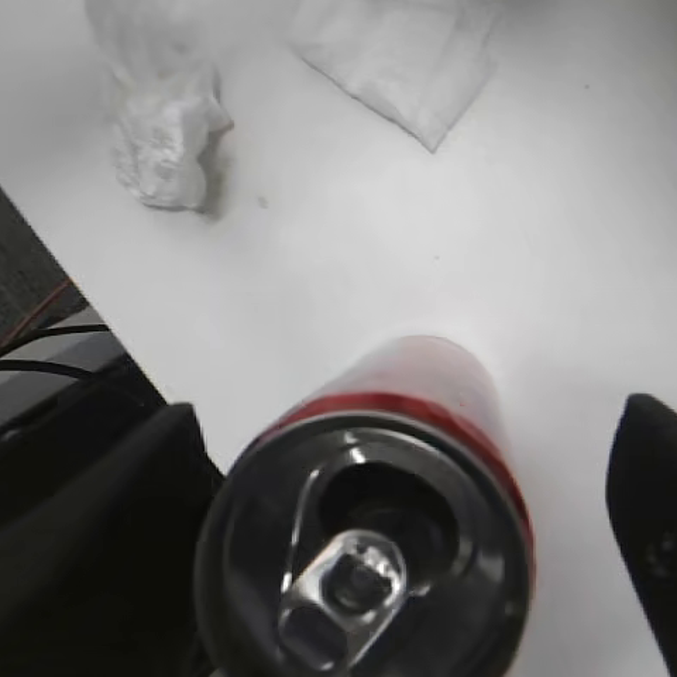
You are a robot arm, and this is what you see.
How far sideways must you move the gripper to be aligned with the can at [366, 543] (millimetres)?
left by 6
